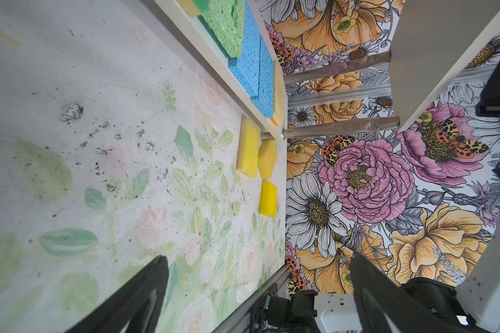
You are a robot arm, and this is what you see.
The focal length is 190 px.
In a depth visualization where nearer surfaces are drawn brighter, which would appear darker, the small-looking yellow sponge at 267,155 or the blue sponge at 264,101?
The small-looking yellow sponge.

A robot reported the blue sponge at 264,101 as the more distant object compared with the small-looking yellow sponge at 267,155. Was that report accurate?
No.

